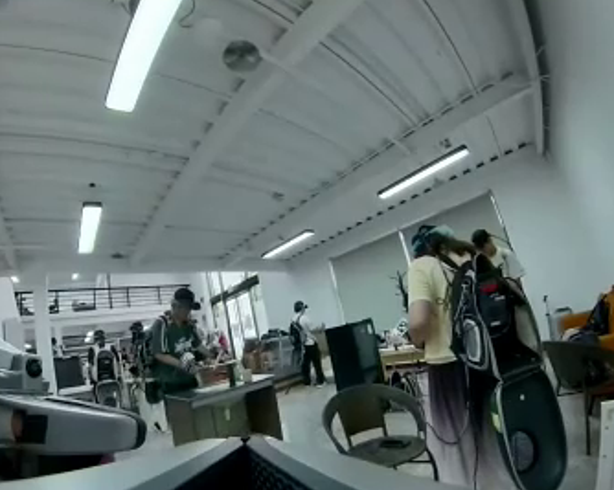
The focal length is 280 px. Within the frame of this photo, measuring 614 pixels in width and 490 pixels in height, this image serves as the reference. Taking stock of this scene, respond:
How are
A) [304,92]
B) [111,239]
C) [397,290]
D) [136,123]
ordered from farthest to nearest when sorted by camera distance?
1. [397,290]
2. [111,239]
3. [304,92]
4. [136,123]

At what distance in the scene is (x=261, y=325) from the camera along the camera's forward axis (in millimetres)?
4223

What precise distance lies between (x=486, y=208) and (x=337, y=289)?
8.679 feet

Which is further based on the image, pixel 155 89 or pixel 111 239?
pixel 111 239

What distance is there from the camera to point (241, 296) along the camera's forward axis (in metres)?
4.297

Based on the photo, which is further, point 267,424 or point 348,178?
point 348,178

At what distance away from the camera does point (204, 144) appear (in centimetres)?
230.2

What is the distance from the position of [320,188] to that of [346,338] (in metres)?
2.032

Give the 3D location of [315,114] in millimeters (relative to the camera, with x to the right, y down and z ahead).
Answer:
(97, -1180, 2510)

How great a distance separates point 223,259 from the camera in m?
4.543

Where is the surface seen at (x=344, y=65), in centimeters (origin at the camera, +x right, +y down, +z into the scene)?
(31.8, -137.2, 204.1)

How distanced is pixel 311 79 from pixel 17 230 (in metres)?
3.606

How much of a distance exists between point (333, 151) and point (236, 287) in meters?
2.525

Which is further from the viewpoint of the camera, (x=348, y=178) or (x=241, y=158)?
(x=348, y=178)

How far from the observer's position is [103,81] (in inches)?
58.30

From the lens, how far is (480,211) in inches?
161.27

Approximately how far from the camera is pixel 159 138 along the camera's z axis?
2160 millimetres

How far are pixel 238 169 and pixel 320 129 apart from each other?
0.947m

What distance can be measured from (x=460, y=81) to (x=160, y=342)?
11.326ft

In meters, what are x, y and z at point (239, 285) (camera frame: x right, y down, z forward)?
(-1.067, 0.631, 4.314)

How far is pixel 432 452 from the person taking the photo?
3.437 ft

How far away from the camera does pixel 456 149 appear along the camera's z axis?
2.907 meters

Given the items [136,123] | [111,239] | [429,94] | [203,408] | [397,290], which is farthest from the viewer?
[397,290]
